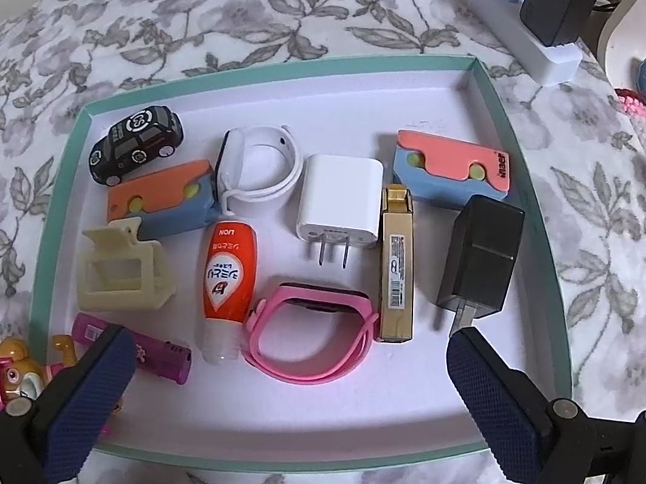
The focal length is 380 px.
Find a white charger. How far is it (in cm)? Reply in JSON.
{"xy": [339, 203], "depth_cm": 18.9}
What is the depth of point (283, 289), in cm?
18.2
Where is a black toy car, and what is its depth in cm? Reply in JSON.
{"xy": [135, 144], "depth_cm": 23.2}
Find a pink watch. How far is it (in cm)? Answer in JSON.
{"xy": [312, 331], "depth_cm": 19.1}
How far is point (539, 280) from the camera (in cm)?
17.0
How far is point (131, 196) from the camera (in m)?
0.215
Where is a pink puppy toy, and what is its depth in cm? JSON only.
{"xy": [11, 377], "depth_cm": 14.0}
